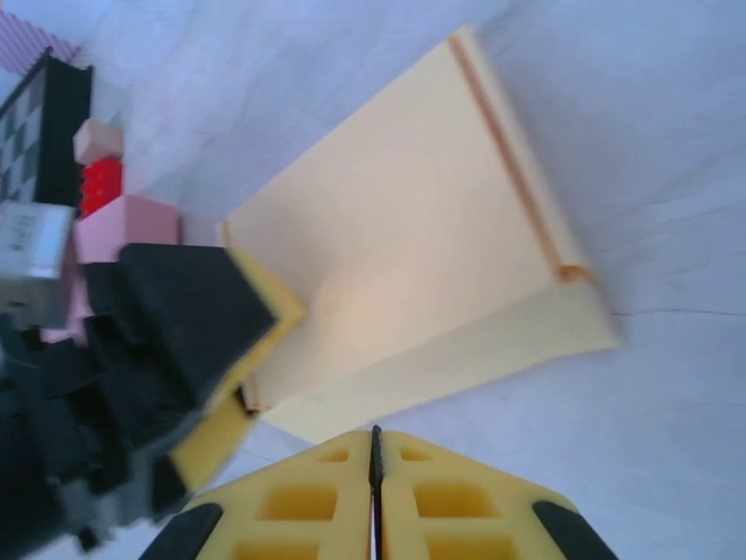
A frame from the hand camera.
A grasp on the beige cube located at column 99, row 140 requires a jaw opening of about 1.6 in.
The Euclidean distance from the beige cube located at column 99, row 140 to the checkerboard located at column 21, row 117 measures 7.2 in.
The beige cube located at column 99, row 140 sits 16.3 in from the camera.
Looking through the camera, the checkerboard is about 20.1 in away.
